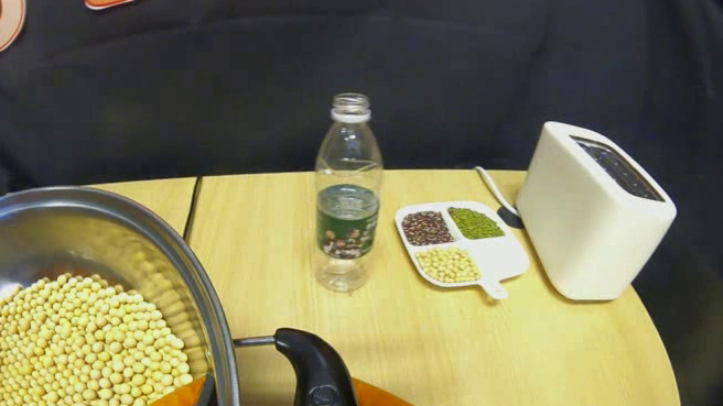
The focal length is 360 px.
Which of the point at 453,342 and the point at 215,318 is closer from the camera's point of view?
the point at 215,318

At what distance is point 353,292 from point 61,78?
613mm

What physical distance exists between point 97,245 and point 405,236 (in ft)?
1.178

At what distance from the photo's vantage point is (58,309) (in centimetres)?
14.8

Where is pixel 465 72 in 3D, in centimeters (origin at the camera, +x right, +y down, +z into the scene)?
(20.7, -27.4, 60.6)

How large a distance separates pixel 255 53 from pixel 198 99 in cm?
13.3

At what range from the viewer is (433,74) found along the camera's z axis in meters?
0.601

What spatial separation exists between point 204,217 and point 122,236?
340 mm

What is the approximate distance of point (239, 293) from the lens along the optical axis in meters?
0.364

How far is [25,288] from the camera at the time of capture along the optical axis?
0.497ft

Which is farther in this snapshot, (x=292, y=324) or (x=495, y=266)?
(x=495, y=266)

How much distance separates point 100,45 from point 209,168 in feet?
1.108

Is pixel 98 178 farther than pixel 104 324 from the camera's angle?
Yes

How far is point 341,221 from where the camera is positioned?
0.318 metres

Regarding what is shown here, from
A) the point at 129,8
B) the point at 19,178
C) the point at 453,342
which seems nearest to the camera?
the point at 453,342

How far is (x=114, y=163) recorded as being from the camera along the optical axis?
1.819 ft

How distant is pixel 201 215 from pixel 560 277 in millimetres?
498

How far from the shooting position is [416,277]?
0.407 m

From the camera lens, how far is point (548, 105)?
673mm

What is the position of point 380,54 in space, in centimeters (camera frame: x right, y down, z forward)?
(4.7, -28.7, 56.3)

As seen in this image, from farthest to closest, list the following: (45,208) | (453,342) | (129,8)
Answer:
1. (129,8)
2. (453,342)
3. (45,208)

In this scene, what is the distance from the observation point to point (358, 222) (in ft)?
1.049

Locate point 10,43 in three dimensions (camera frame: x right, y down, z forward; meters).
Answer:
(-0.564, -0.348, 0.320)
